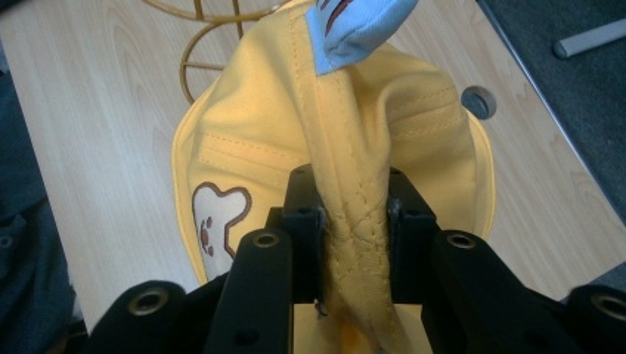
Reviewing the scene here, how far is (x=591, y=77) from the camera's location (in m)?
1.177

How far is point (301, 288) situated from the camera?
8.2cm

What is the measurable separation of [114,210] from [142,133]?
0.091 meters

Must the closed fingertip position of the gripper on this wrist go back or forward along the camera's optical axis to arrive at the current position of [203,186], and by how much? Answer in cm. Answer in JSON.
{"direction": "forward", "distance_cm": 3.1}

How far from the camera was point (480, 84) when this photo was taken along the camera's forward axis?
1.408ft

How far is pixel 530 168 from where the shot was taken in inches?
16.05

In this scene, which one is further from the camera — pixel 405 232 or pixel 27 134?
pixel 27 134

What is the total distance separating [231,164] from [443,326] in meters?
0.099

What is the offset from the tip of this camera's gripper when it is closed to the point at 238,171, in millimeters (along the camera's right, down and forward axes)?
(-39, -9, 21)

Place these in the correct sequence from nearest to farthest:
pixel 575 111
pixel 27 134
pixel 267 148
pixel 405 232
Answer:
pixel 405 232, pixel 267 148, pixel 27 134, pixel 575 111

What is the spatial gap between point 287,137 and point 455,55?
15.75 inches

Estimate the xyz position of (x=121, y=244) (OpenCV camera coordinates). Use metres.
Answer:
(-0.202, 0.072, 0.338)

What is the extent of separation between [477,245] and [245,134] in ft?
0.316

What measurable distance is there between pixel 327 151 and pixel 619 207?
1.429 meters

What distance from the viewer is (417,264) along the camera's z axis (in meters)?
0.081

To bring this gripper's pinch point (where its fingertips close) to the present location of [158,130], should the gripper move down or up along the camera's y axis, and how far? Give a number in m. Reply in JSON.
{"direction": "up", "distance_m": 0.060}

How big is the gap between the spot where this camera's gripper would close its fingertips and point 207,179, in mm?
63

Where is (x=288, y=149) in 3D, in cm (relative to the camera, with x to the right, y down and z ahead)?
(-0.9, -1.1, 12.6)

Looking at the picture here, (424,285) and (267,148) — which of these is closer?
(424,285)

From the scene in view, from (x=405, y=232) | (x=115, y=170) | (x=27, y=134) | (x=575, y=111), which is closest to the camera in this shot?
(x=405, y=232)

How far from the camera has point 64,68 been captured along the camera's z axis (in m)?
0.376

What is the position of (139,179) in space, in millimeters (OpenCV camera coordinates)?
(-192, 3, 355)

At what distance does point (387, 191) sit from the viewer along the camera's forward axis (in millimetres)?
91

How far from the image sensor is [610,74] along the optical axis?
1.187m

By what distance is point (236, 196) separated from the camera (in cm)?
13.0

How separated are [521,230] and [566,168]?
0.110 m

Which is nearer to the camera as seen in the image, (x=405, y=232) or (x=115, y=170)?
(x=405, y=232)
